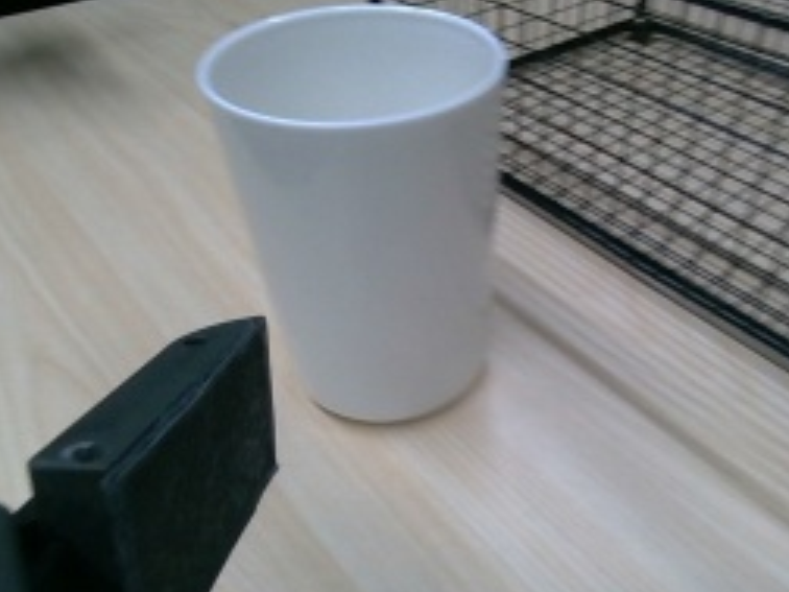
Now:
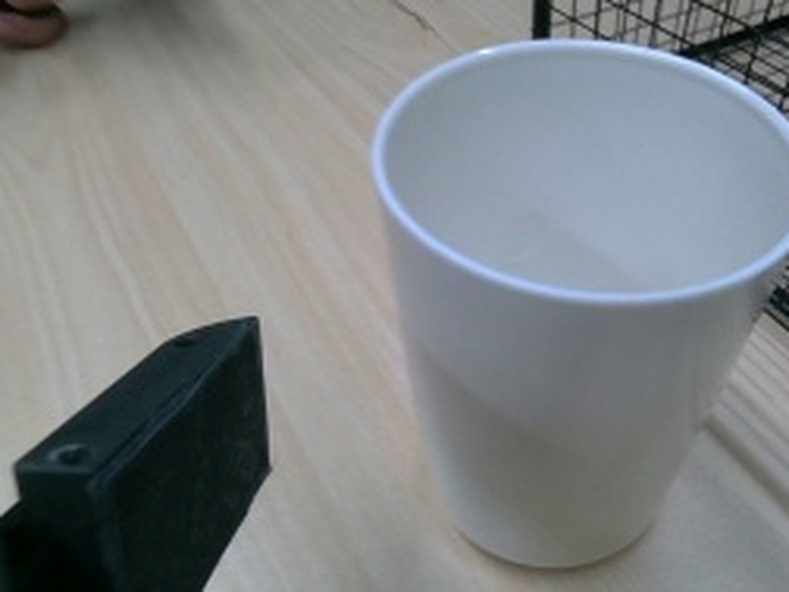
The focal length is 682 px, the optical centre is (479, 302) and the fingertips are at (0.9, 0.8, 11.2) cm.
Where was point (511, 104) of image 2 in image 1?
[319, 56]
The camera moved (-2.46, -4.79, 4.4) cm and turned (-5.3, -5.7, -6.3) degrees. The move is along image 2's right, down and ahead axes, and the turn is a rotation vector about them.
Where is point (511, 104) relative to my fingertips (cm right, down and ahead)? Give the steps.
Match in image 1: (319, 56)
Lens distortion: small
With the camera's turn undone = (319, 56) rotated by (5.3, 5.7, 6.3) degrees = (416, -26)
Parallax in y = -26 - 104 = -130 px
Pixels from centre = -26 - 302 = -328 px
Depth = (focal length * move down - pixels from centre * move ahead) / parallax = (682 * (-4.79) - (-328) * 4.4) / (-130) = (-3266.78 - (-1443.2)) / (-130) = -1823.58 / (-130) = 14.0 cm
Right of the camera = (x - centre x) * depth / focal length = (511 - 479) * 14.0 / 682 = 0.7 cm
Down from the camera = (y - centre y) * depth / focal length = (104 - 302) * 14.0 / 682 = -4.1 cm
Offset = (right, down, depth) - fingertips = (0.7, -4.1, 14.0) - (0.9, 0.8, 11.2) = (-0.2, -4.9, 2.8) cm
Between the fingers? no
